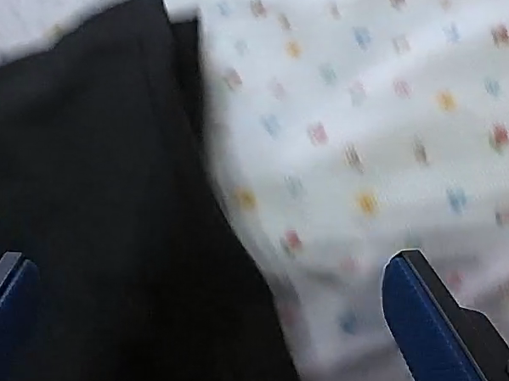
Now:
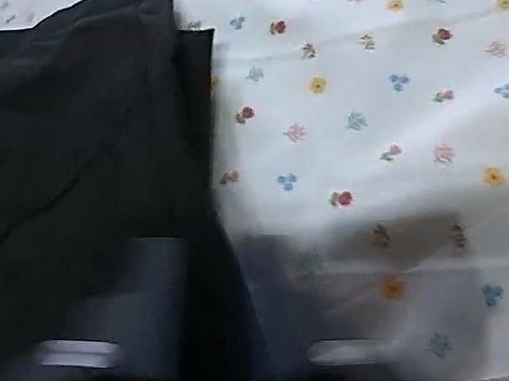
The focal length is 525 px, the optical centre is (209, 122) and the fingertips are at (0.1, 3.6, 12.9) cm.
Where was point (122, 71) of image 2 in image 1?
[127, 71]
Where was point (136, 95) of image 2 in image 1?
[140, 90]
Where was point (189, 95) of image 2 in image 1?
[183, 74]
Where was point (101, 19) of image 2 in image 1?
[105, 26]
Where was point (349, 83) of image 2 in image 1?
[320, 44]
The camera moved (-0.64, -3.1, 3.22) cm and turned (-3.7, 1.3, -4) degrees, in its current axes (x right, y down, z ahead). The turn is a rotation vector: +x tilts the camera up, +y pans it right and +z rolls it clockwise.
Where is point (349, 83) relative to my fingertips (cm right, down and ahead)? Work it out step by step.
Match in image 1: (320, 44)
Lens distortion: small
Without the rotation = (320, 44) rotated by (3.7, -1.3, 4) degrees = (315, 17)
Shift in y = 17 - 83 = -66 px
Pixels from centre = 17 - 122 = -105 px
Depth = (focal length * move down - pixels from centre * move ahead) / shift = (525 * (-3.1) - (-105) * 3.22) / (-66) = (-1627.5 - (-338.1)) / (-66) = -1289.4 / (-66) = 19.5 cm
Right of the camera = (x - centre x) * depth / focal length = (349 - 209) * 19.5 / 525 = 5.2 cm
Down from the camera = (y - centre y) * depth / focal length = (83 - 122) * 19.5 / 525 = -1.4 cm
Offset = (right, down, depth) - fingertips = (5.2, -1.4, 19.5) - (0.1, 3.6, 12.9) = (5.1, -5.0, 6.6) cm
Is that point where the fingertips would close? no
